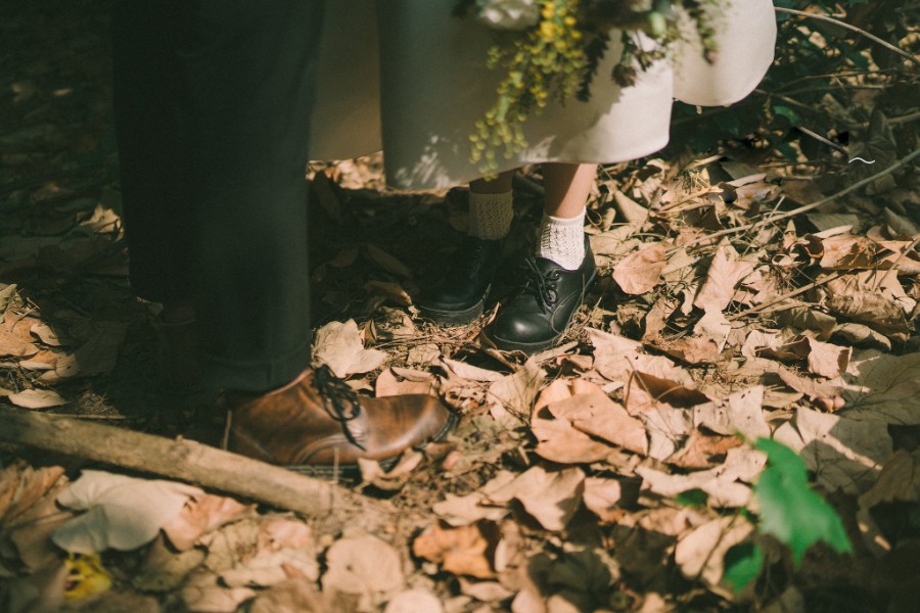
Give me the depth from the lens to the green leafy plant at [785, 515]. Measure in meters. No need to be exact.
1.0m
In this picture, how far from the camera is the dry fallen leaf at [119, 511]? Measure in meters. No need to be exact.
1.2m
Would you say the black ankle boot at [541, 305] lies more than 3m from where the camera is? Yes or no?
no
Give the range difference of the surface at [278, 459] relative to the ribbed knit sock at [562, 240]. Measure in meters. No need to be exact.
-0.3m
